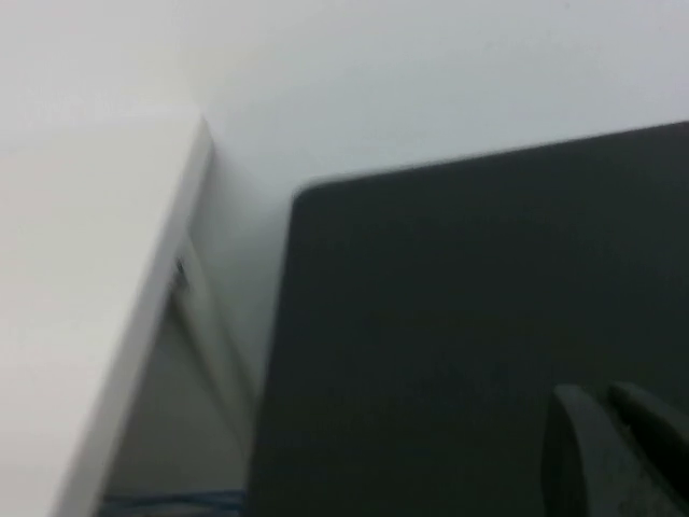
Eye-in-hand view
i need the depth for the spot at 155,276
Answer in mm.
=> 472 mm.
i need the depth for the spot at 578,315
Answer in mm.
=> 449 mm.
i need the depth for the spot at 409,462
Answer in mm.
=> 374 mm.
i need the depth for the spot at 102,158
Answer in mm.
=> 600 mm.
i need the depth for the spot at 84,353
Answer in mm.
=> 401 mm.
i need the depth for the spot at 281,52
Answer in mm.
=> 584 mm.
